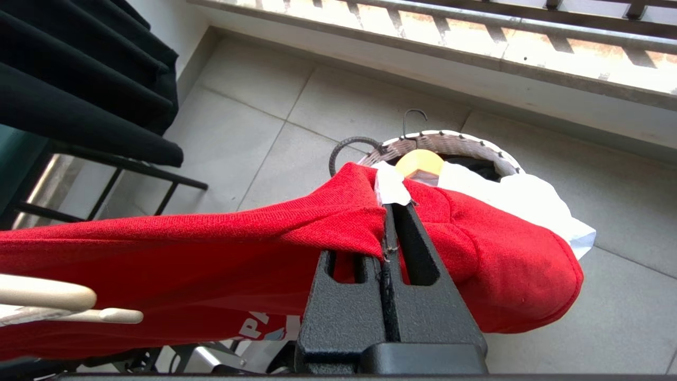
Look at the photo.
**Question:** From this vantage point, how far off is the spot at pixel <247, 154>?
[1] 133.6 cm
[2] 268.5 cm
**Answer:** [1]

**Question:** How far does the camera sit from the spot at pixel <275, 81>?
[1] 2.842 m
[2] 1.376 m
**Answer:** [2]

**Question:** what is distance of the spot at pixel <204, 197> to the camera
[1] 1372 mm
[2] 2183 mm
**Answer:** [1]

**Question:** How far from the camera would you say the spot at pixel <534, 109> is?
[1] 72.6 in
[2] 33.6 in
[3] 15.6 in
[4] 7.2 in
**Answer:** [2]

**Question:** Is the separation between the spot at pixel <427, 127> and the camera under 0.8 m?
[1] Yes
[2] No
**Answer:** [2]

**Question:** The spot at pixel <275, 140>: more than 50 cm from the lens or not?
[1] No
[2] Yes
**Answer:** [2]

